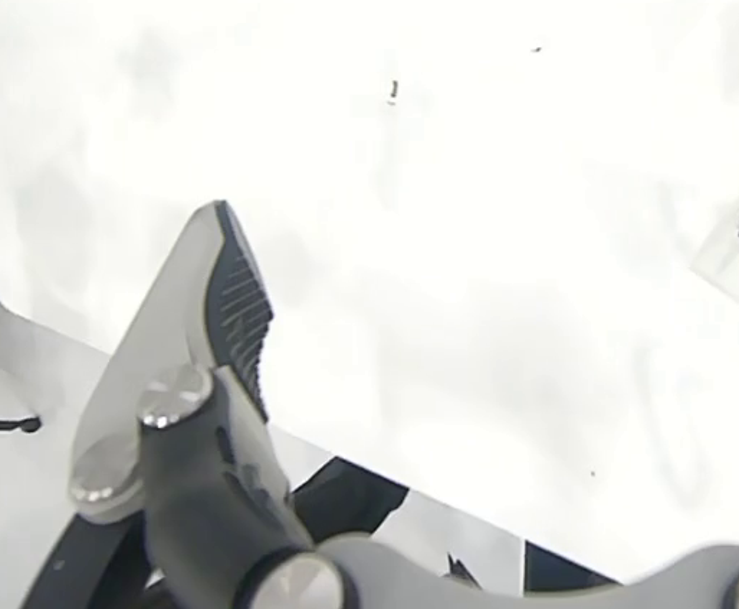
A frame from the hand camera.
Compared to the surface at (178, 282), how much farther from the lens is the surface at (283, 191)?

24.6 centimetres

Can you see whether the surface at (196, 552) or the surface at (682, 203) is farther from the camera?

the surface at (682, 203)

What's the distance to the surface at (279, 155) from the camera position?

34.8 centimetres

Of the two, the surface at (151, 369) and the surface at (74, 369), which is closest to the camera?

the surface at (151, 369)

